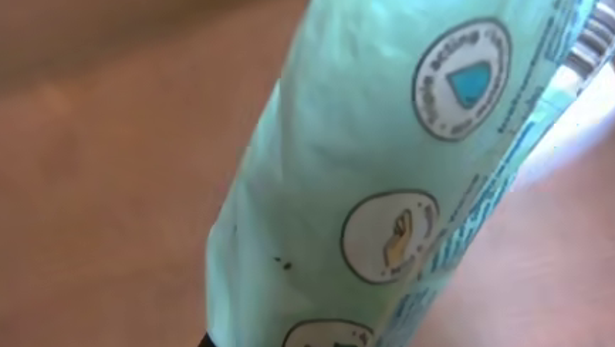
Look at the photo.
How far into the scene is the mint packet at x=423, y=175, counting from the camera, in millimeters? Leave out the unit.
56
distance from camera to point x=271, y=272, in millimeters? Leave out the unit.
62
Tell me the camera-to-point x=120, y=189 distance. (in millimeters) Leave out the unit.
327
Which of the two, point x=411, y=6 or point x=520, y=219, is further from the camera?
point x=520, y=219
